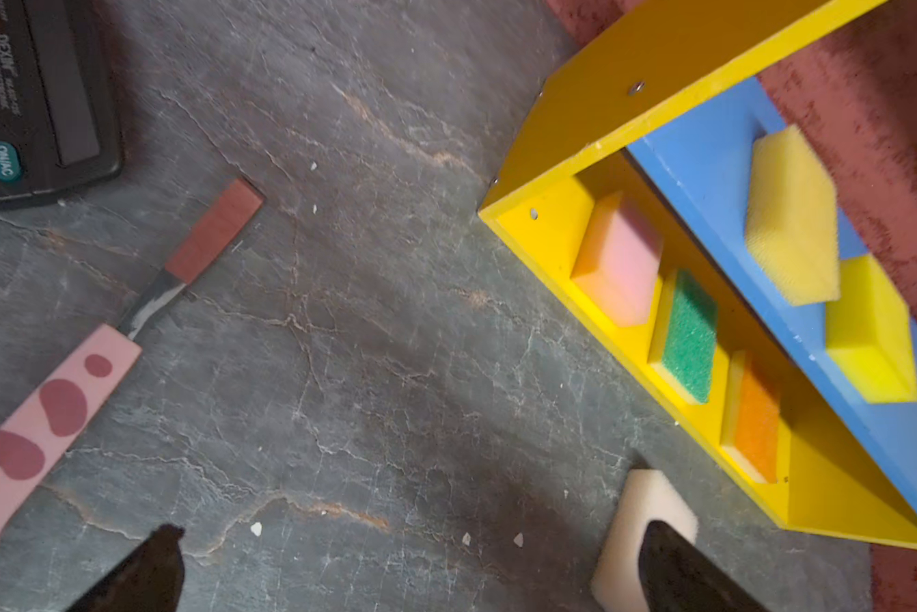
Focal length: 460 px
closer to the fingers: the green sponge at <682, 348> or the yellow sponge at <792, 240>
The yellow sponge.
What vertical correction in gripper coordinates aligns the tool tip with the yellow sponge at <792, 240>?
Down by 2.0 centimetres.
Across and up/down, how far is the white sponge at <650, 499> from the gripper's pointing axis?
Right by 20.4 centimetres, then down by 23.4 centimetres.
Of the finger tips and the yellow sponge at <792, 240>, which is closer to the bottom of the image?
The finger tips.
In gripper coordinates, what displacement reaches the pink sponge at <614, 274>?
Right by 18.1 centimetres, then down by 8.3 centimetres, then forward by 29.9 centimetres.
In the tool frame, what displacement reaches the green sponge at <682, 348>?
Right by 27.0 centimetres, then down by 16.4 centimetres, then forward by 31.3 centimetres.
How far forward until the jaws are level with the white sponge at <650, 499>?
20.7 centimetres.
